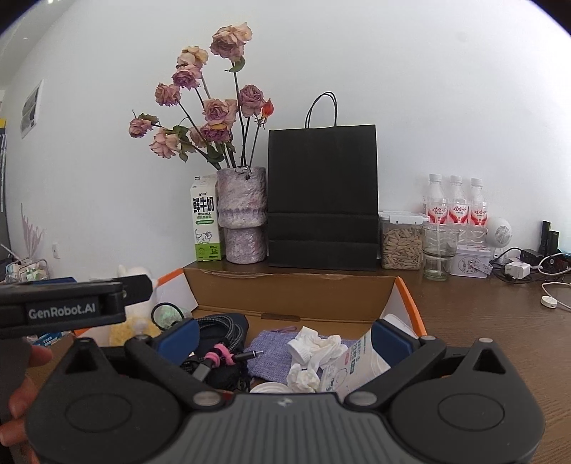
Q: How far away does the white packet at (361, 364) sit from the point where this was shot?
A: 17.3 centimetres
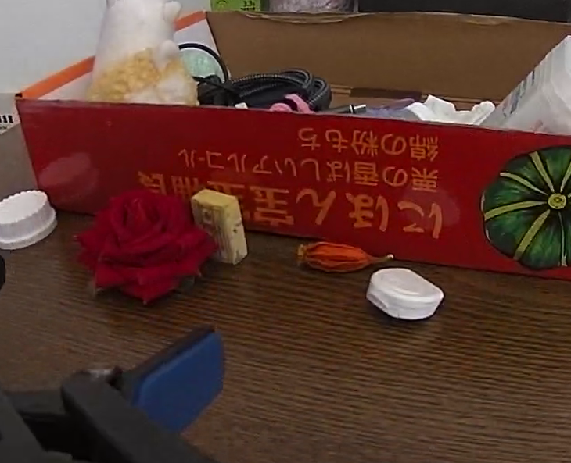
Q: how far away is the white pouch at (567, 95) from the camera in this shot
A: 21.9 centimetres
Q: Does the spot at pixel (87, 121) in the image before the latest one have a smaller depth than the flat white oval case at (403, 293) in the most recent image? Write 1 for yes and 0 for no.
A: 0
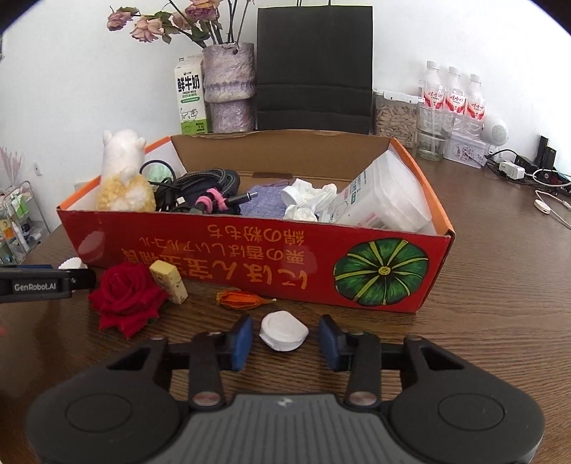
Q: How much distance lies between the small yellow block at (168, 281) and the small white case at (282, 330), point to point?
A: 8.8 centimetres
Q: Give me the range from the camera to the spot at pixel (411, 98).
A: 44.4 centimetres
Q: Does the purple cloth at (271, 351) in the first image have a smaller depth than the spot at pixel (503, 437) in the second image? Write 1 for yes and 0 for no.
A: 0
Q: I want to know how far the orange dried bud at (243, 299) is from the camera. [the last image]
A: 18.1 centimetres
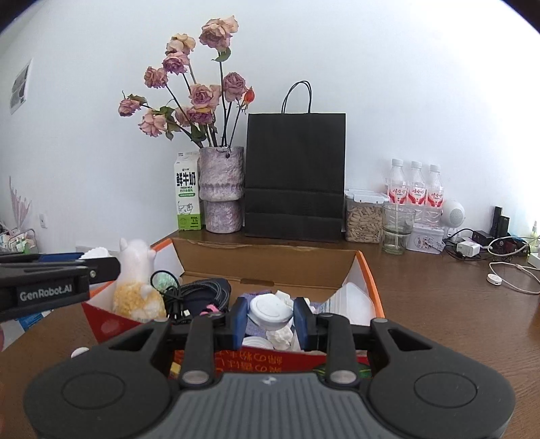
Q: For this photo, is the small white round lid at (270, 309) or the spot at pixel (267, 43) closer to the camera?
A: The small white round lid at (270, 309)
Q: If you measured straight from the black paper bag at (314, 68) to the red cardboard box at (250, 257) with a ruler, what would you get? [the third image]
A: 50.2 centimetres
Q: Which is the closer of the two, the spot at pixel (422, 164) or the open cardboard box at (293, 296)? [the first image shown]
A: The open cardboard box at (293, 296)
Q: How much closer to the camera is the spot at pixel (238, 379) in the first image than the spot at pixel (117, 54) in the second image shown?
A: 10.4 centimetres
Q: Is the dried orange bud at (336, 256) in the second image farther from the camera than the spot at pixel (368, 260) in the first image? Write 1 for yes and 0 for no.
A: 0
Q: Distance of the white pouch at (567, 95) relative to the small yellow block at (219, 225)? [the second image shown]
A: 16.4 centimetres
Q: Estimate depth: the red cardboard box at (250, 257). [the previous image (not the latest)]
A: 16.7 centimetres
